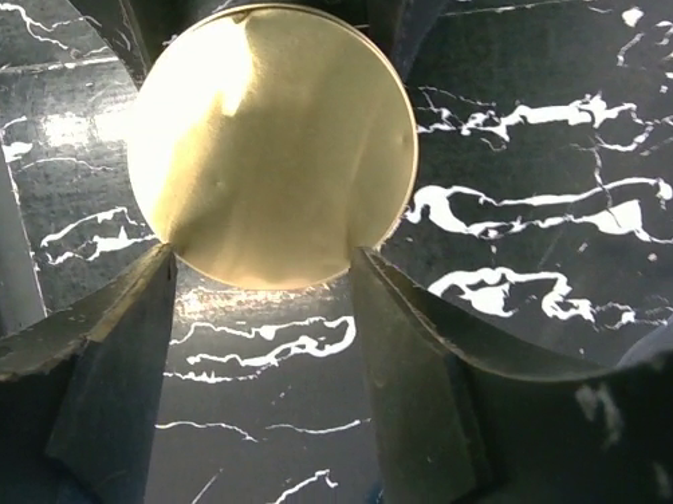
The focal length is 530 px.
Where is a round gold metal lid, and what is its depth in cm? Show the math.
Pixel: (272, 136)
Opposite edges: (129, 146), (416, 146)
Size in the image = 416 − 129 = 287 px
Real size ≈ 8.0 cm
Depth = focal length × real size / size in the image = 530 × 8.0 / 287 = 14.8 cm
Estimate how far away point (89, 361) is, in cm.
8.0
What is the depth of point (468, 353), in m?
0.07
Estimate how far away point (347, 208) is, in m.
0.15
